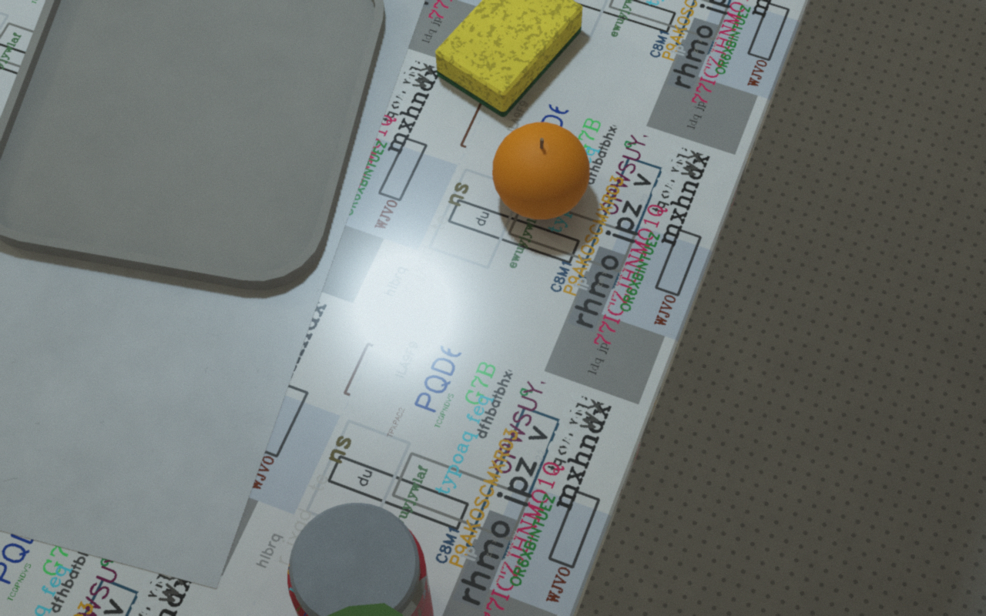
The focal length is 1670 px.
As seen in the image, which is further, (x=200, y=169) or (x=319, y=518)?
(x=200, y=169)

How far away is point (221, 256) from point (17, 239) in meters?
0.140

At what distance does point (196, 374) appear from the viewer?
1.117 m

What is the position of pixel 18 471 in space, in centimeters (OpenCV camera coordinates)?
(-30.9, 10.6, 108.8)

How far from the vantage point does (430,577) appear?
3.460 feet

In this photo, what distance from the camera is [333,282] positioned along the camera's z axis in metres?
1.146

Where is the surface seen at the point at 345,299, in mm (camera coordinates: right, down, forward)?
(-100, -6, 1140)

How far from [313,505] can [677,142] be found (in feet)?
1.202

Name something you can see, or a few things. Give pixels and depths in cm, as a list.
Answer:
- sponge (507,48): 119.1 cm

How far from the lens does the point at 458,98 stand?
1210 mm

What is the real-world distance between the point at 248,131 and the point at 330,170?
6.8cm

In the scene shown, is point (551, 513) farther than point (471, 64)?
No

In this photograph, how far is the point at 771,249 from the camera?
2.000 meters

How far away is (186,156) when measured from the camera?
118.7 cm

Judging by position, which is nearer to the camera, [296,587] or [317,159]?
[296,587]

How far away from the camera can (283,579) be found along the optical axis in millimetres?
1055

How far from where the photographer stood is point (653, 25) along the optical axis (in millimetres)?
1236

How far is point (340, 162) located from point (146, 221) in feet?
0.462
